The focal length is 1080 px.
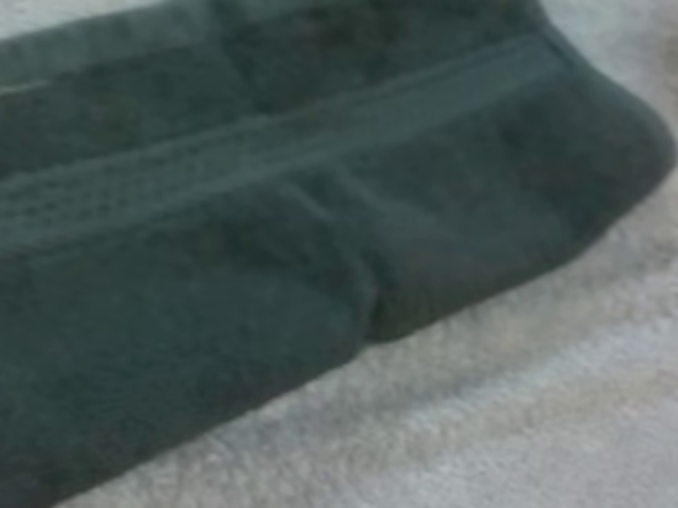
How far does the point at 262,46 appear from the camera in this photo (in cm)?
38.1

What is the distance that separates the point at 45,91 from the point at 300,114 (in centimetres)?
8.5

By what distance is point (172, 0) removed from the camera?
14.66 inches

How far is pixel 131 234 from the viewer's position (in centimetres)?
33.5

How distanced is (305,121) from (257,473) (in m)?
0.125

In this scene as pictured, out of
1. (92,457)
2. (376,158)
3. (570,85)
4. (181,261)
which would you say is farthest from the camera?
(570,85)

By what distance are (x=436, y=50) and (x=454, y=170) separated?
5.0 cm

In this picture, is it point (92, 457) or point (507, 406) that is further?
point (507, 406)

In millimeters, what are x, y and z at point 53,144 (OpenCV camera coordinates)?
(-87, -33, 335)

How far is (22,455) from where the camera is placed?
0.296 m

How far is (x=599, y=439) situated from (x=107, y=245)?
0.185 meters

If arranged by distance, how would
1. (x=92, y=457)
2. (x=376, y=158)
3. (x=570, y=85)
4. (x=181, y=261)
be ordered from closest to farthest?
(x=92, y=457) < (x=181, y=261) < (x=376, y=158) < (x=570, y=85)

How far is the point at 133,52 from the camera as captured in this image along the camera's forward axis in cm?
35.9

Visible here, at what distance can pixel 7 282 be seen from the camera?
31.3cm

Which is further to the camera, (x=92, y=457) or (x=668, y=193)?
(x=668, y=193)

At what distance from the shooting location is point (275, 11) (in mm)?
389

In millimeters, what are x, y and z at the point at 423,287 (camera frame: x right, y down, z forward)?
(29, 12, 372)

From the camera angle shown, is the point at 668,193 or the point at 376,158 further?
the point at 668,193

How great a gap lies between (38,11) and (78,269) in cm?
8.7

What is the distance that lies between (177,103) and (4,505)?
0.141 m

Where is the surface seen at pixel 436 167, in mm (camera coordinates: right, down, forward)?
(35, -31, 393)

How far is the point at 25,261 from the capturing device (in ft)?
1.042

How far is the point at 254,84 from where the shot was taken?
37.4 cm
